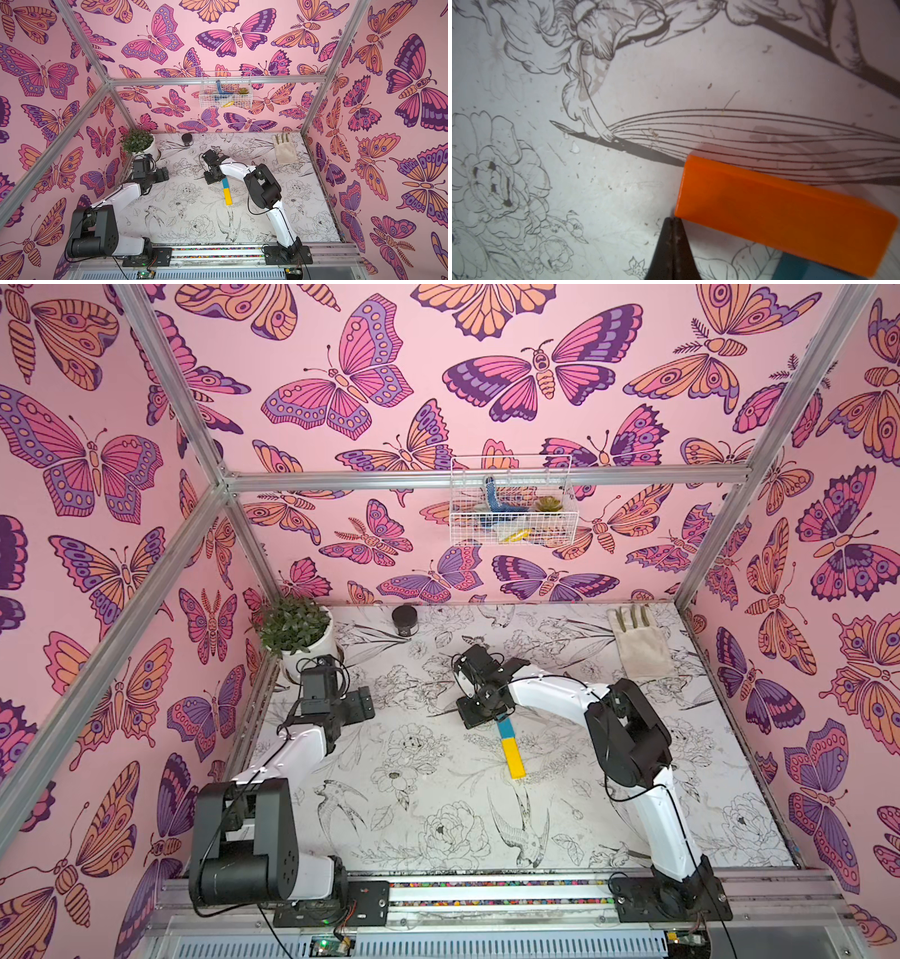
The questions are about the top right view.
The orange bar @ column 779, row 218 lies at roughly 0.073 m from the camera.
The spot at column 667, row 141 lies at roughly 0.092 m from the camera.
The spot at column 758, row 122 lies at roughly 0.082 m from the camera.
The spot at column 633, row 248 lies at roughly 0.106 m from the camera.
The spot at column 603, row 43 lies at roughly 0.092 m from the camera.
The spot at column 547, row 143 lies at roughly 0.108 m from the camera.
